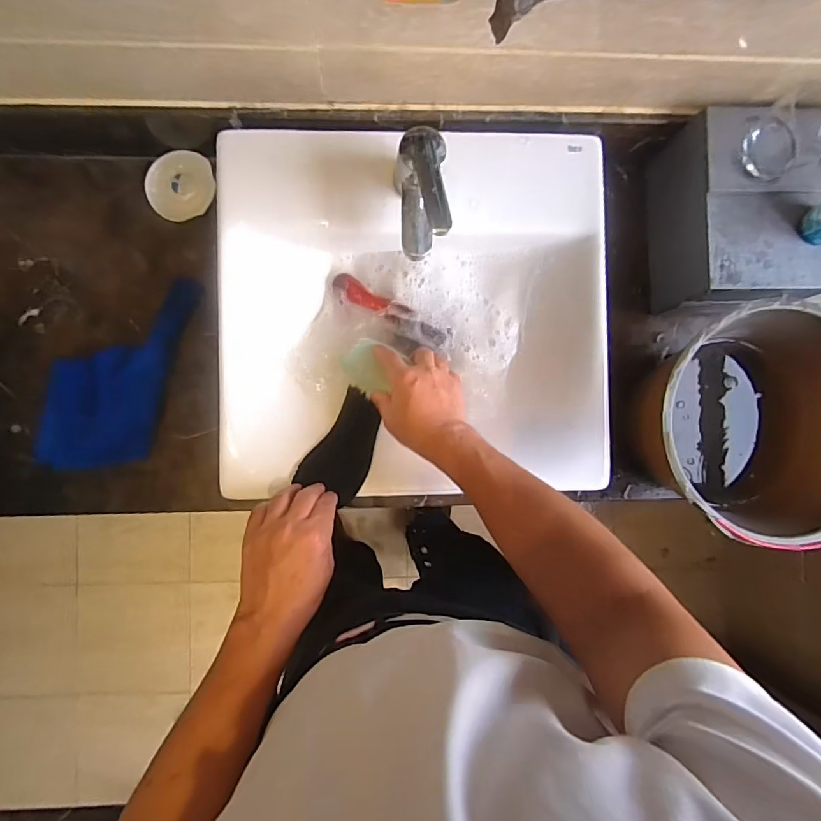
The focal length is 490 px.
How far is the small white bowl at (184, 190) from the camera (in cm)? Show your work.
Edges: (180, 150), (180, 223)
Real span ≈ 10.2 cm
Span in the image = 223 - 150 = 73 px
Distance from the camera = focal length × real span / span in the image = 490 × 10.2 / 73 = 68.5 cm
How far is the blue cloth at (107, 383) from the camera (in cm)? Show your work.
Edges: (176, 279), (116, 465)
Real span ≈ 26.4 cm
Span in the image = √((176 - 116)² + (465 - 279)²) = 195 px
Distance from the camera = focal length × real span / span in the image = 490 × 26.4 / 195 = 66.3 cm
